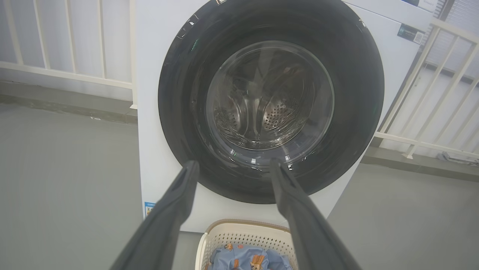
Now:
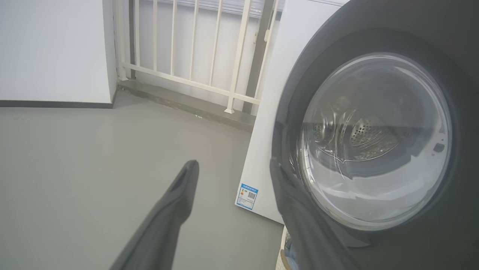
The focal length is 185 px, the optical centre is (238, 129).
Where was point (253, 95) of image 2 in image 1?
hidden
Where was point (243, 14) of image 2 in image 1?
out of view
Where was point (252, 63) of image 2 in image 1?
hidden
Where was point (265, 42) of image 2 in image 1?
hidden
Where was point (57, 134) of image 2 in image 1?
out of view
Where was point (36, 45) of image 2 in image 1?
out of view
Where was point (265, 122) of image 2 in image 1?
[152, 122]
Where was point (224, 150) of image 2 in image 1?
[131, 157]
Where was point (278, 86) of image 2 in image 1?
[157, 74]
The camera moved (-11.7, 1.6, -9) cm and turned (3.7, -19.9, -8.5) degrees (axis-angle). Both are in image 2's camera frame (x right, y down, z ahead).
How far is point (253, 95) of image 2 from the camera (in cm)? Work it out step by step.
Same point in image 1: hidden, so can't triangulate
Depth ≈ 132.4 cm
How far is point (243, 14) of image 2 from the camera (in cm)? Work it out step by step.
Same point in image 1: out of view, so can't triangulate
Depth ≈ 109.5 cm
